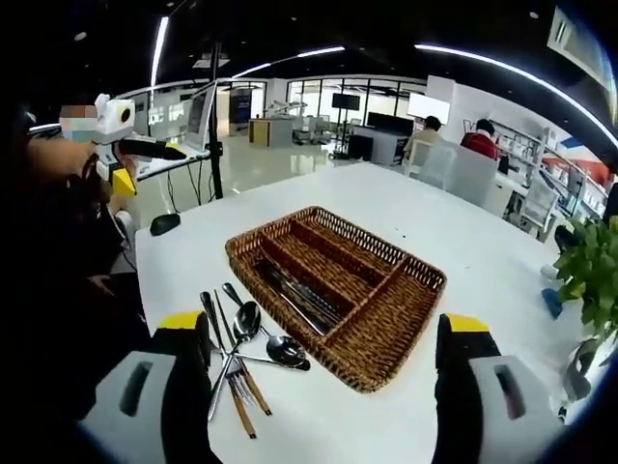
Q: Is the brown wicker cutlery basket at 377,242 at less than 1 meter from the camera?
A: yes
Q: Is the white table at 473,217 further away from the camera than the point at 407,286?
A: yes
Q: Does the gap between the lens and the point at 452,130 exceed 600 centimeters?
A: no
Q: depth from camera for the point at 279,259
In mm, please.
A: about 380 millimeters
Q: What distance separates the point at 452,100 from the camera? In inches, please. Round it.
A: about 138 inches
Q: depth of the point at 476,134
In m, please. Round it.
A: about 1.47 meters
